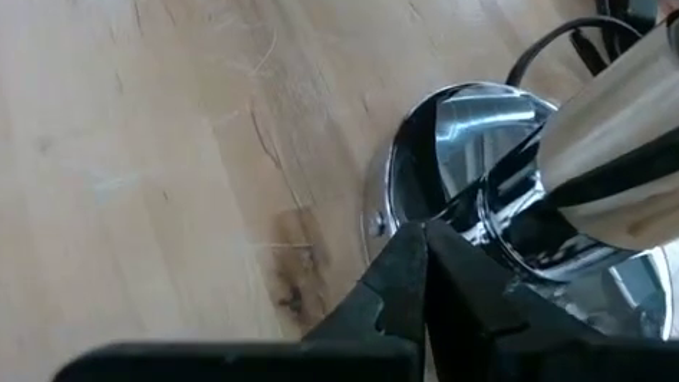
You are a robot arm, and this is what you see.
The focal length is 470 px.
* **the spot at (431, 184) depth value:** 14.4 cm.
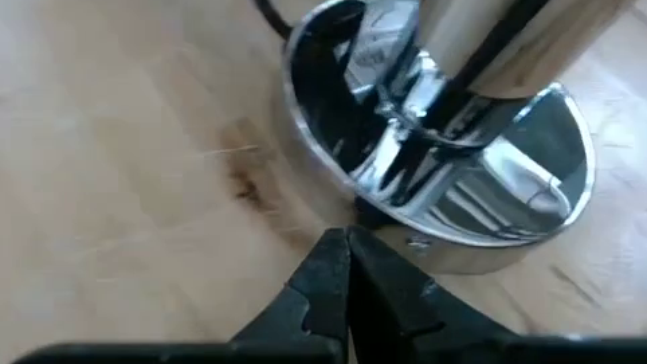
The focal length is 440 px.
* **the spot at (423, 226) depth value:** 11.7 cm.
